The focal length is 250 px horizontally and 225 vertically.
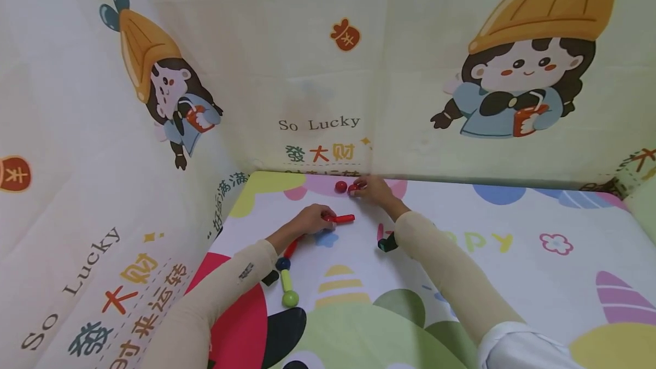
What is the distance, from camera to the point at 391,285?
53.1 cm

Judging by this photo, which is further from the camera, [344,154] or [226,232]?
[344,154]

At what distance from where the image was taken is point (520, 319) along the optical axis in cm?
30.9

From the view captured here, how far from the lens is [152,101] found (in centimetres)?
50.8

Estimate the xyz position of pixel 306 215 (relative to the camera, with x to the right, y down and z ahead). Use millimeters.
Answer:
(-49, 78, 566)

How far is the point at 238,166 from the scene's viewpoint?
87.6 cm

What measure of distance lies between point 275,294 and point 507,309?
0.414 meters

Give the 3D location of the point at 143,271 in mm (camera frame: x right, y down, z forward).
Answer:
(-399, 209, 540)

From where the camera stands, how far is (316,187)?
740 millimetres

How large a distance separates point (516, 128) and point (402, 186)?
0.301 meters

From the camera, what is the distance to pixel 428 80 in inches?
21.84

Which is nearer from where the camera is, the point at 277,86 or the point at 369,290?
the point at 369,290

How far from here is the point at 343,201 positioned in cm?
69.5

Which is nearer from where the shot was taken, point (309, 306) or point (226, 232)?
point (309, 306)

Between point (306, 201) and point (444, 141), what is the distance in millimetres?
405

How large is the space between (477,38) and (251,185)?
659 millimetres

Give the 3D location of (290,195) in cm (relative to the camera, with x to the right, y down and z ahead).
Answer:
(-10.8, 3.6, 73.3)

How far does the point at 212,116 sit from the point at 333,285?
0.589m

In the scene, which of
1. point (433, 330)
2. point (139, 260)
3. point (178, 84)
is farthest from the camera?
point (178, 84)

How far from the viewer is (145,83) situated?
1.609 feet

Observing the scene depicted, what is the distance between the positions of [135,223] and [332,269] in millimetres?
426

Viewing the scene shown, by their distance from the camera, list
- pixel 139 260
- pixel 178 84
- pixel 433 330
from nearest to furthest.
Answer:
pixel 433 330
pixel 139 260
pixel 178 84

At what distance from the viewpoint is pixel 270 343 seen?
48.7 centimetres
